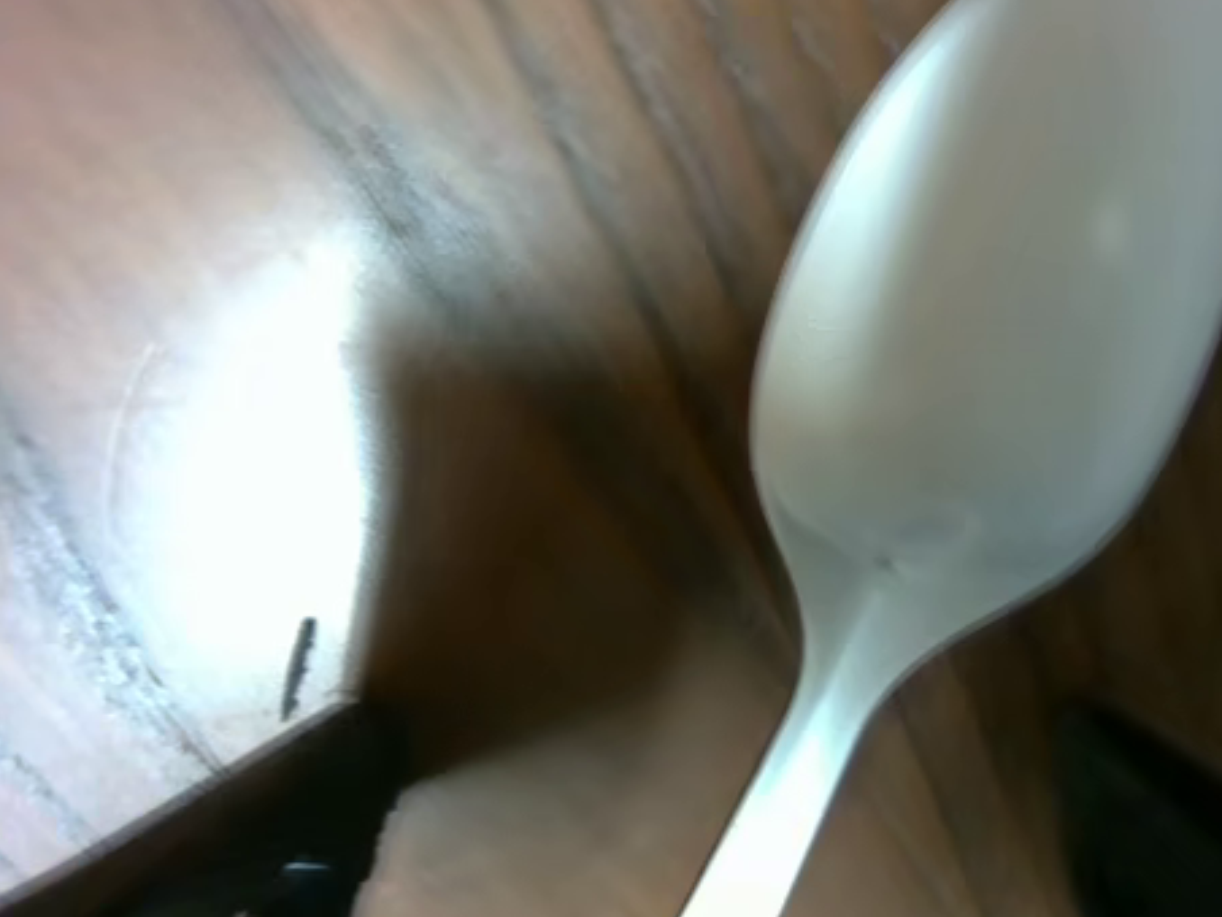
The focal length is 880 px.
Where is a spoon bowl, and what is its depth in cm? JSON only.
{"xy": [1004, 277], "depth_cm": 7.6}
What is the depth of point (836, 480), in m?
0.08
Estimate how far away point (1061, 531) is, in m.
0.08
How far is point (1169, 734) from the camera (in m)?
0.10
